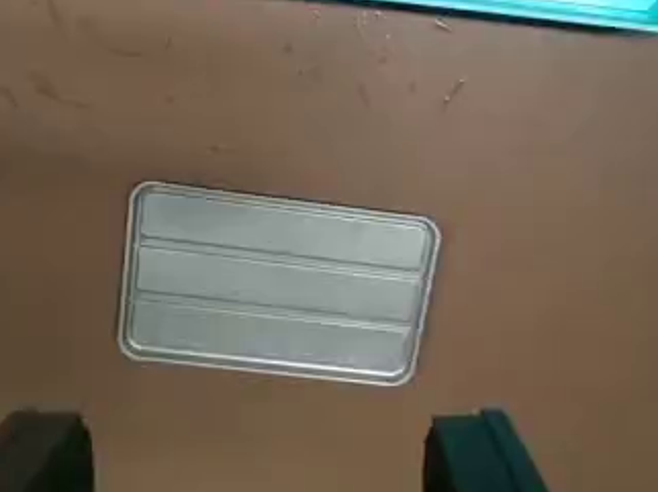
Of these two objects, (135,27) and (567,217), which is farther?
(567,217)

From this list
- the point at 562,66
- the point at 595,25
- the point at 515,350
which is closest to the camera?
the point at 595,25

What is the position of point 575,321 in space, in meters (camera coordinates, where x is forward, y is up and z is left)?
(0.641, -0.059, -0.196)

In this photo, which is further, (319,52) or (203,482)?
(203,482)

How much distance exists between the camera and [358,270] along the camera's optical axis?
61.6 cm

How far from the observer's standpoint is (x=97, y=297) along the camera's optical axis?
615 millimetres

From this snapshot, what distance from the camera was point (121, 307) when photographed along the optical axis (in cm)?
61.9

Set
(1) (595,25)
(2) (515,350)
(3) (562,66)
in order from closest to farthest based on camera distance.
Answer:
(1) (595,25) < (3) (562,66) < (2) (515,350)

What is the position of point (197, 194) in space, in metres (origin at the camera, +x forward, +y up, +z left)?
(0.590, 0.039, 0.099)

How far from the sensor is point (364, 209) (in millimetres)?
600

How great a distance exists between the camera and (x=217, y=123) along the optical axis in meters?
0.57

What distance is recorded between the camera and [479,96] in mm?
575

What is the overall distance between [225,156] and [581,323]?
12.26 inches

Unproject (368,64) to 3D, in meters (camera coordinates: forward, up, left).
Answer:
(0.563, 0.132, -0.029)

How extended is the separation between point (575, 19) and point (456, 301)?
234 mm

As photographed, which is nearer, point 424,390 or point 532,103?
point 532,103

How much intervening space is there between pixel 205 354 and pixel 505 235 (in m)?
0.25

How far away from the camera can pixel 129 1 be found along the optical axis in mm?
541

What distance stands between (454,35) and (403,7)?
0.139 ft

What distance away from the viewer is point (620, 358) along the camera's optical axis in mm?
654

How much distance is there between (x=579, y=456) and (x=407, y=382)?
164mm

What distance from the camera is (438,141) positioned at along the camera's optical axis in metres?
0.58

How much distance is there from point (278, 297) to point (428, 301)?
0.384 feet
